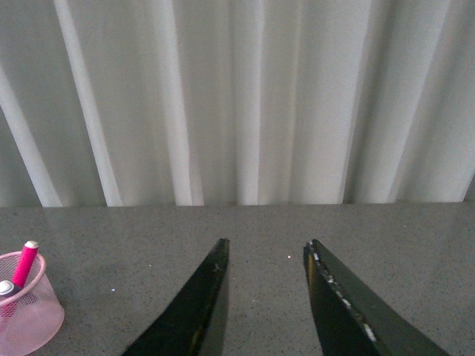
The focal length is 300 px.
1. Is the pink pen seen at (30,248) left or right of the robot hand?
Left.
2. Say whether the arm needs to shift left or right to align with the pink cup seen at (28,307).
For the pink cup seen at (28,307), it's left.
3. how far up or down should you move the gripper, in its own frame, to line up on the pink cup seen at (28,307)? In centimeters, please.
Roughly 21.9 cm down.
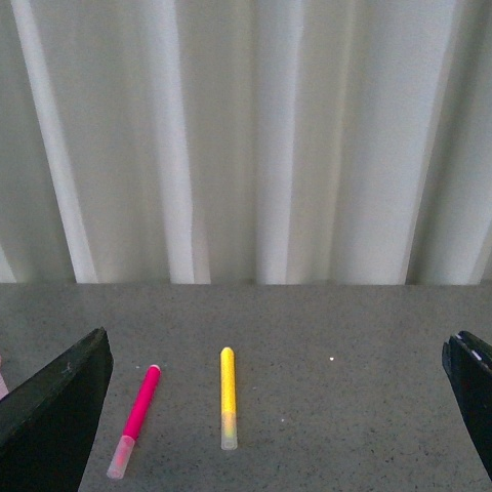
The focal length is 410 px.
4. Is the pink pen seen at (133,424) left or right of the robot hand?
Left.
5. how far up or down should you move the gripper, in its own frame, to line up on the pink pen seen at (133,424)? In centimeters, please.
Roughly 28.4 cm down.
